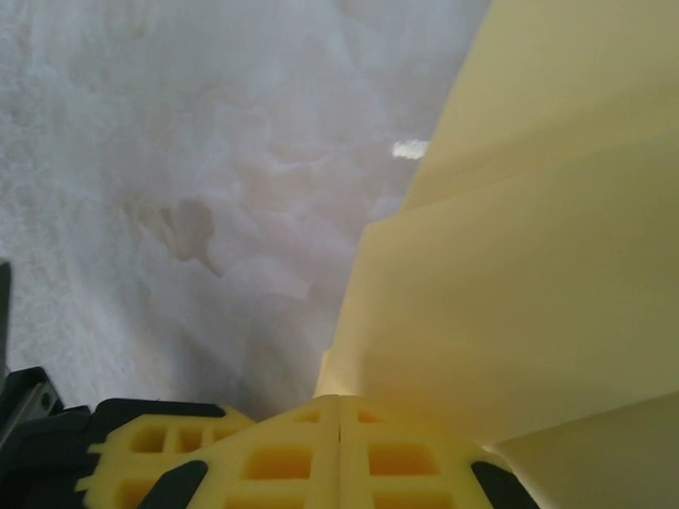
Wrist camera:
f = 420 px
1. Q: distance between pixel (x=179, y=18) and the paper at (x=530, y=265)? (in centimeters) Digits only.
13.4
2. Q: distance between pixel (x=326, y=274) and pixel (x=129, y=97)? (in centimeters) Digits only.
12.2
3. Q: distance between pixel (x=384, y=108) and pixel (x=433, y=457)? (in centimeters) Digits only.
7.0
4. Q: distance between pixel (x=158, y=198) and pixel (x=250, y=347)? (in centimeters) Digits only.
7.4
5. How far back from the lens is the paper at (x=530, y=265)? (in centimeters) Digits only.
7.8
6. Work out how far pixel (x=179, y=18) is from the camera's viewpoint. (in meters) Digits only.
0.137
